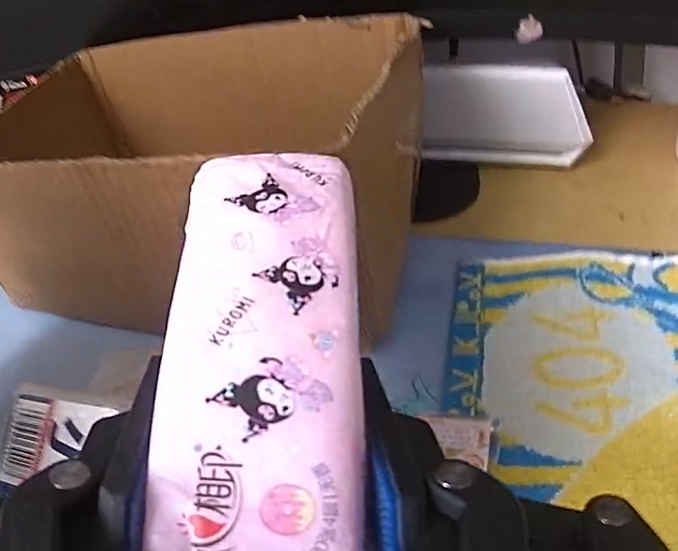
What's the distance between the point at (x=403, y=418) and the point at (x=48, y=220)? Measure in centimeters. No need to be exact. 19 cm
How far away does the point at (x=625, y=207) sit from the point where this was shot? Measure in centimeters. No need to be exact. 30 cm
What is the range offset of the point at (x=505, y=387) behind the point at (x=53, y=404)? Measure in centimeters. No need to be exact. 5 cm
The point at (x=403, y=418) vs the point at (x=668, y=19): is the first one nearer the camera? Yes or no? Yes
How far away does the point at (x=48, y=220) sit from the point where this was shot? Measure in centimeters. No need to be exact. 21 cm
